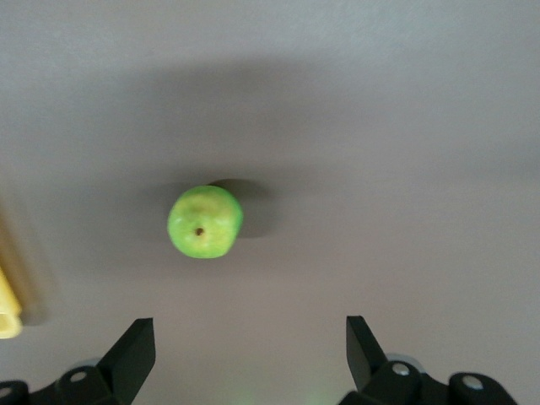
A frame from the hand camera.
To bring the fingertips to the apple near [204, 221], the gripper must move 5.8 cm left, 2.0 cm up and 18.2 cm forward.
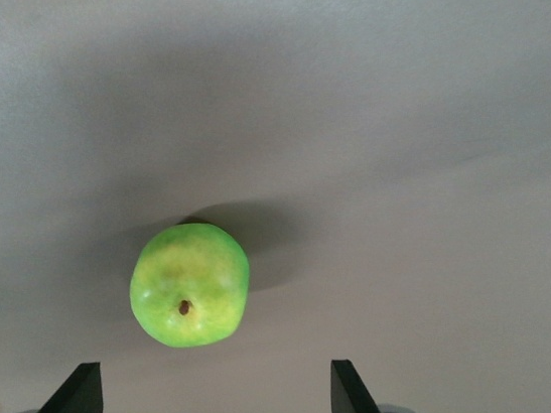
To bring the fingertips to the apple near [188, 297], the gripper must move 2.1 cm left, 0.7 cm up and 7.9 cm forward.
